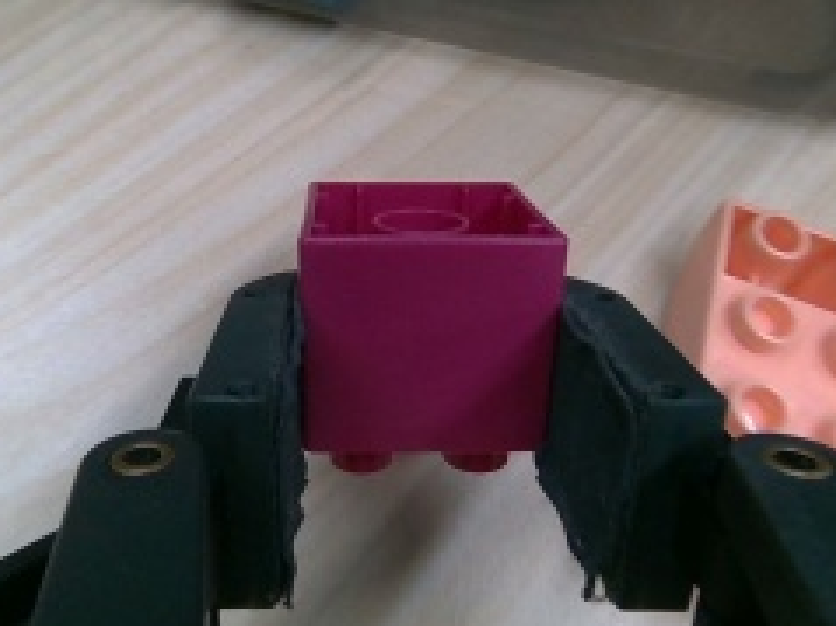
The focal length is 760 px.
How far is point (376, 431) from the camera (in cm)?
9.3
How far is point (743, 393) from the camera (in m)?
0.115
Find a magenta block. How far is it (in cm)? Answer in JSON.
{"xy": [431, 257], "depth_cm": 8.7}
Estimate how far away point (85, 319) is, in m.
0.133
